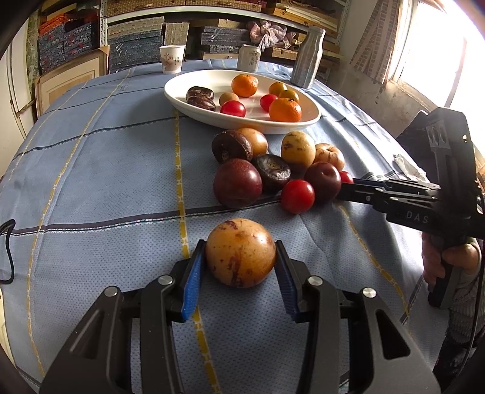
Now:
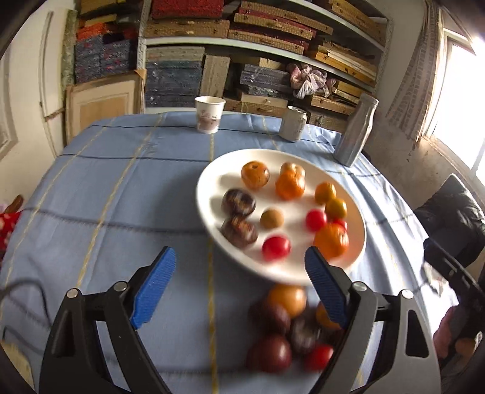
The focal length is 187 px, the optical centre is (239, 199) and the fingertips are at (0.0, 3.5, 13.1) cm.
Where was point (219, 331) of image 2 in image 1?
[186, 173]
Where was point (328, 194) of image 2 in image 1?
[280, 88]
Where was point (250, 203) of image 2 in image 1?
[209, 93]
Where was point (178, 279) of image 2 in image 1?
[148, 147]
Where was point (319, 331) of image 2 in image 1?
[288, 169]
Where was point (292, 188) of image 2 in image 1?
[246, 84]
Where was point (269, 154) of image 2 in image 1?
[226, 72]
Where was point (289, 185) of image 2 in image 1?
[242, 82]
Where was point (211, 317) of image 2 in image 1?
[178, 165]
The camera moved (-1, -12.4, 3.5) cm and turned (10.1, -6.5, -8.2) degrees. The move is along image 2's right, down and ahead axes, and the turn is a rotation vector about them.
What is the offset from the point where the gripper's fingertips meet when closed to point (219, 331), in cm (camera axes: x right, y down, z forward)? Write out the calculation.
Same point in image 1: (186, 173)
Lens distortion: too large to triangulate
Depth ≈ 14.5 cm
Right of the camera ≈ -1.9 cm
Down from the camera ≈ 12.6 cm
Offset = (right, down, depth) - fingertips = (-1.9, 12.6, 14.5) - (0.0, 3.5, 13.1) = (-1.9, 9.1, 1.4) cm
Would closing now pinch that exact spot? no
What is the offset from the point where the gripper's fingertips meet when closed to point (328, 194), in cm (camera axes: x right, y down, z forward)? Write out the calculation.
Same point in image 1: (280, 88)
Lens distortion: too large to triangulate
Depth ≈ 27.3 cm
Right of the camera ≈ 14.1 cm
Down from the camera ≈ -0.8 cm
Offset = (right, down, depth) - fingertips = (14.1, -0.8, 27.3) - (0.0, 3.5, 13.1) = (14.1, -4.3, 14.2) cm
Would closing now pinch that exact spot? no
